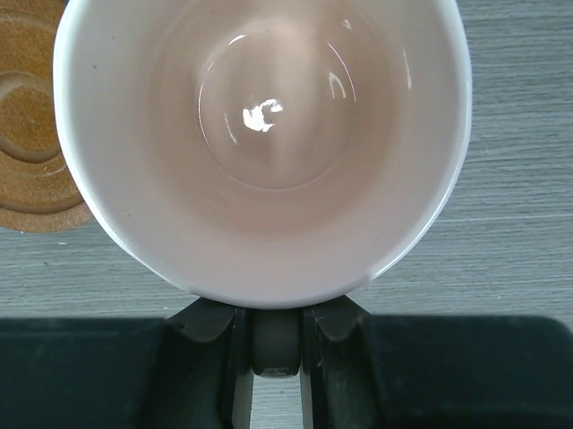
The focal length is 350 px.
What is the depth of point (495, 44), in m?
0.164
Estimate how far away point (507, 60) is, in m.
0.166
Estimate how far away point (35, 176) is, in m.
0.168
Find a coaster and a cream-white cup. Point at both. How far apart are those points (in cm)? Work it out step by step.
Coaster: pixel (40, 198), depth ≈ 17.0 cm
Cream-white cup: pixel (265, 147), depth ≈ 14.9 cm
Difference across the image ≈ 11.3 cm
Depth difference = 17.0 − 14.9 = 2.1 cm
Straight-line distance = √(difference across the image² + depth difference²) = √(11.3² + 2.1²) = 11.5 cm
